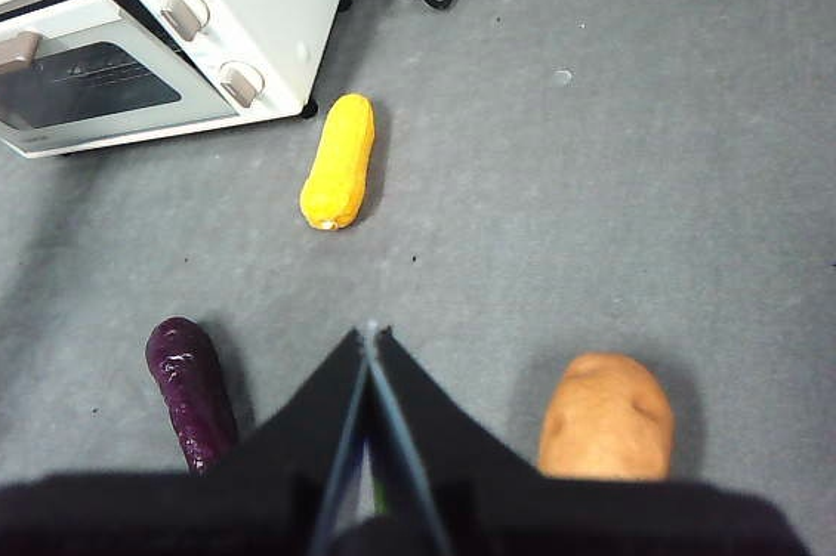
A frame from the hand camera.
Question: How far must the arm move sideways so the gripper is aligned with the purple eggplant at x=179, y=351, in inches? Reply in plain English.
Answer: The arm's lateral step to align the jaws with the purple eggplant at x=179, y=351 is 5.3 inches left.

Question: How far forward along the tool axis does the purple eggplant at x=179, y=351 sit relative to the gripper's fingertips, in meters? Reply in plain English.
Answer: The remaining forward travel before the fingers are even with the purple eggplant at x=179, y=351 is 0.286 meters.

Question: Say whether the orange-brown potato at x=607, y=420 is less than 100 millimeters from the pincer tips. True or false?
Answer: False

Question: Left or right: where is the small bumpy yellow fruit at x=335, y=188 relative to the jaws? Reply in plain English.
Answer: Aligning the TCP with the small bumpy yellow fruit at x=335, y=188 requires a shift to the left.

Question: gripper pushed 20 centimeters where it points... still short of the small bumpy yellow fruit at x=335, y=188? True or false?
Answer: True

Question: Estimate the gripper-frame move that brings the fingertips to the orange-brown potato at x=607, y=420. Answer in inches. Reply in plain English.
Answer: Measured from the fingertips in the gripper's own frame, the orange-brown potato at x=607, y=420 lies 4.2 inches right, 4.9 inches down and 5.3 inches forward.

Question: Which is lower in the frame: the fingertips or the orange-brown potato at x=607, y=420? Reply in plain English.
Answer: The orange-brown potato at x=607, y=420 is lower in the frame.

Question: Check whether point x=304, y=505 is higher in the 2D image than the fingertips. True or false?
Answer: False.

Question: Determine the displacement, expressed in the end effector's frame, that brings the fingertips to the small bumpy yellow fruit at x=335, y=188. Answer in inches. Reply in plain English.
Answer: The fingertips will meet the small bumpy yellow fruit at x=335, y=188 after a gripper-frame move of 1.1 inches left, 3.4 inches down and 13.8 inches forward.

